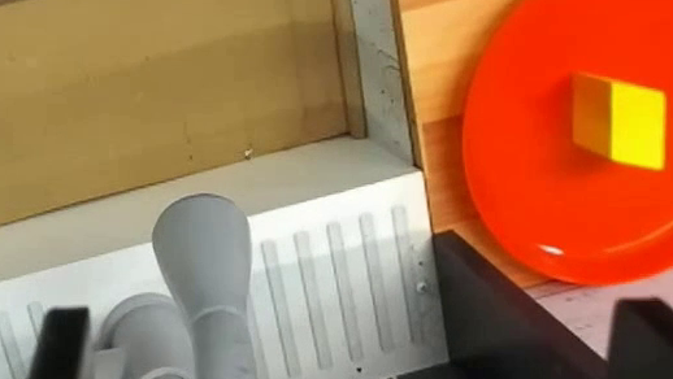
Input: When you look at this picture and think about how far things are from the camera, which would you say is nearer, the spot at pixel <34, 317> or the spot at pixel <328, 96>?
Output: That's the spot at pixel <34, 317>.
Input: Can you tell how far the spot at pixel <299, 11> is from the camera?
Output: About 577 millimeters.
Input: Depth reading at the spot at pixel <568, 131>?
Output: Depth: 524 millimeters.
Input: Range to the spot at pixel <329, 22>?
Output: That's 584 millimeters.
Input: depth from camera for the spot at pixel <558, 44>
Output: Roughly 508 millimeters.
